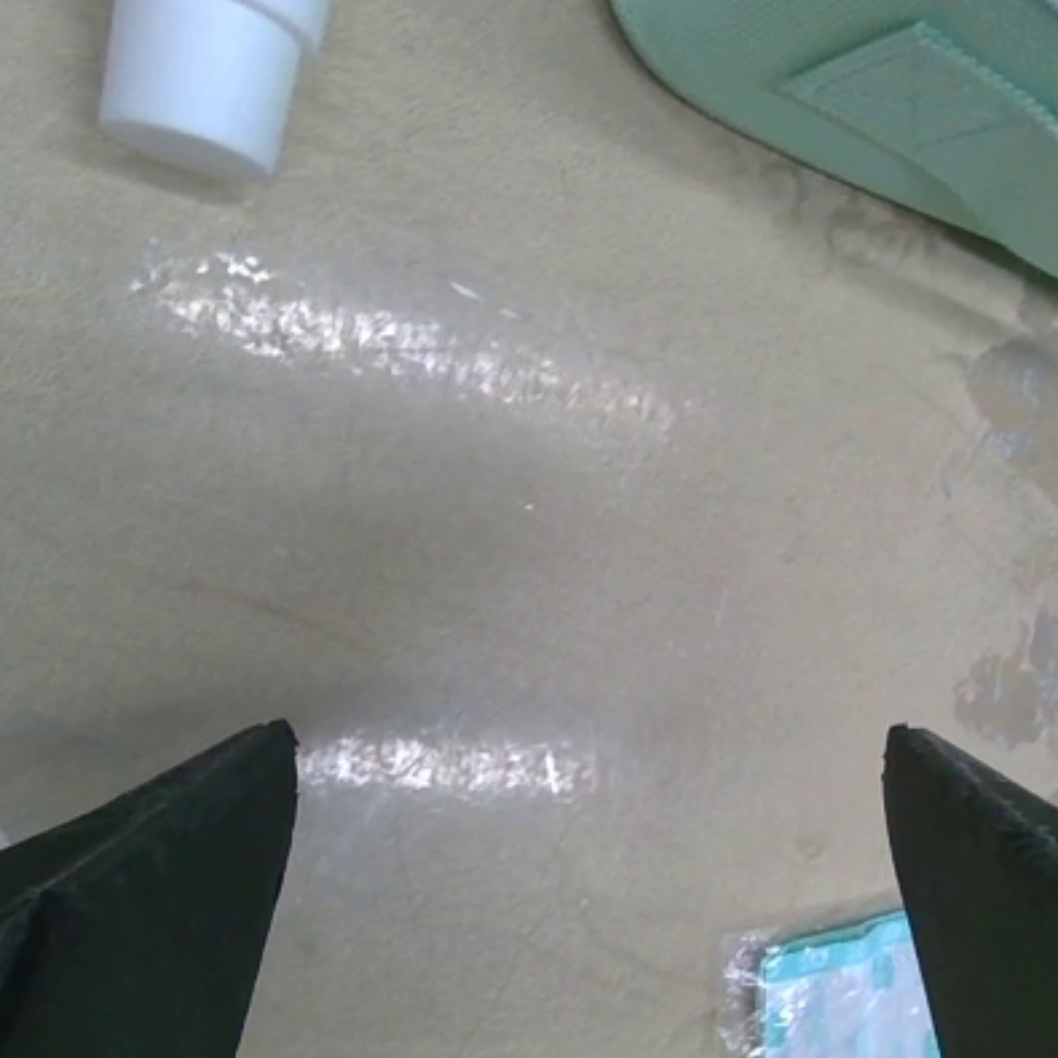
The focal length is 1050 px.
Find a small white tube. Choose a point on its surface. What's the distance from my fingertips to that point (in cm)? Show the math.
Where the fingertips would meet: pixel (586, 749), depth ≈ 14.8 cm
Small white tube: pixel (218, 4), depth ≈ 14.5 cm
Forward = object depth − fingertip depth = 14.5 − 14.8 = -0.3 cm
Right of the fingertips ≈ -5.2 cm
Down from the fingertips ≈ -10.5 cm
Straight-line distance = √(forward² + right² + down²) = √((-0.3)² + (-5.2)² + (-10.5)²) = 11.7 cm
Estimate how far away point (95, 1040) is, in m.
0.092
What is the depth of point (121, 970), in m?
0.096
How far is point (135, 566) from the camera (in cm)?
17.4
